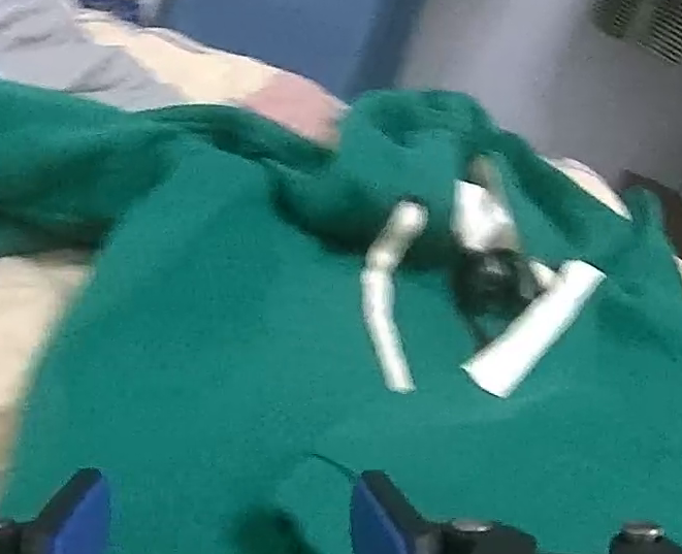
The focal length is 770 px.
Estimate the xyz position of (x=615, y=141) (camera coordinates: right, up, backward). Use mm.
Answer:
(926, 451, -2446)

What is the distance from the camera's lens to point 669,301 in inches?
20.19

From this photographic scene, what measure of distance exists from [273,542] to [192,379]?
8.3 centimetres

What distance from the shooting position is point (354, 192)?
501mm

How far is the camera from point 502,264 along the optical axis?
529mm

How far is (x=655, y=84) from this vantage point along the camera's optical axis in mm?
2348

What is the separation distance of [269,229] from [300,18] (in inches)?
40.03

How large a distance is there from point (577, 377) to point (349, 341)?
0.163 metres

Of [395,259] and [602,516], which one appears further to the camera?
[395,259]

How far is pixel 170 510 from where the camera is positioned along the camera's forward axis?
0.249m

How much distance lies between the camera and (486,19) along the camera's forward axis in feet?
7.515

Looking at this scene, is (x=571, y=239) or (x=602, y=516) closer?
(x=602, y=516)

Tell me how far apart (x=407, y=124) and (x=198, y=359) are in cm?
37.4

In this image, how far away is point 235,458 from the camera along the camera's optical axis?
0.287 meters

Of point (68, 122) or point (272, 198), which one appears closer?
point (68, 122)

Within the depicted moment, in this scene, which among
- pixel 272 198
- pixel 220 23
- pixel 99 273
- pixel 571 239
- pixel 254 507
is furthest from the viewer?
pixel 220 23

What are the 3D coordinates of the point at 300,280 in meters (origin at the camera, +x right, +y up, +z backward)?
(-0.023, -0.002, -0.443)

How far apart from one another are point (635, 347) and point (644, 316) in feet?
0.073

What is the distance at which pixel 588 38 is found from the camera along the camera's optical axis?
2296mm

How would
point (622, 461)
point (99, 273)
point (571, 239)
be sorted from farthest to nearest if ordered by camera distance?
point (571, 239) → point (622, 461) → point (99, 273)

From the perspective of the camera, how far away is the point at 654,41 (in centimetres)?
183.0

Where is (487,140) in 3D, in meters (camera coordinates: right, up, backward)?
(0.135, 0.124, -0.689)
